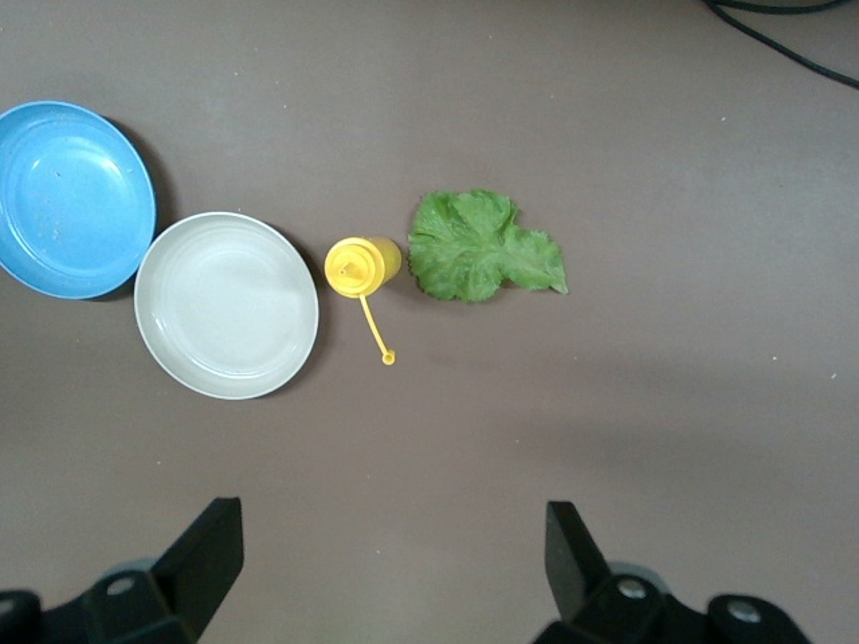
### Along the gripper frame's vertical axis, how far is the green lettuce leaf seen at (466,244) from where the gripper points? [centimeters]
Viewed through the wrist-mounted camera, the green lettuce leaf seen at (466,244) is displaced vertically from the gripper's boresight by 9.7 centimetres up.

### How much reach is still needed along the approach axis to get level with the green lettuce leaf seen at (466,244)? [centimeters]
Only counting the approach direction, the green lettuce leaf seen at (466,244) is forward of the fingertip plane by 37.0 centimetres.

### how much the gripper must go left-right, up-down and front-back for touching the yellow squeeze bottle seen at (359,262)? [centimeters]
Relative to the jaws and in their own frame, the yellow squeeze bottle seen at (359,262) is 4.2 centimetres left, 7.9 centimetres up and 23.8 centimetres forward.

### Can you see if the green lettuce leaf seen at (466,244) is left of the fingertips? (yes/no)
no

